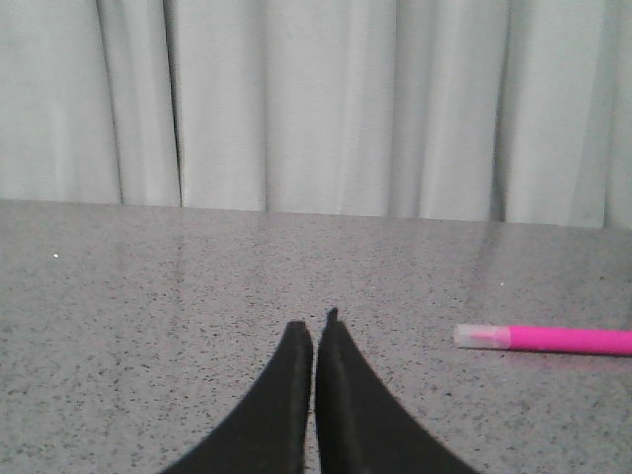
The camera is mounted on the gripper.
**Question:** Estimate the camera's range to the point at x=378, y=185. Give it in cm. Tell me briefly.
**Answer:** 61.4 centimeters or so.

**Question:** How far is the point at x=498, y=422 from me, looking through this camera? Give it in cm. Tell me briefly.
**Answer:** It's about 26.6 centimeters away.

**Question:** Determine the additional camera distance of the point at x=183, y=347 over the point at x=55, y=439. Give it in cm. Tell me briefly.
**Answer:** By about 8.1 centimeters.

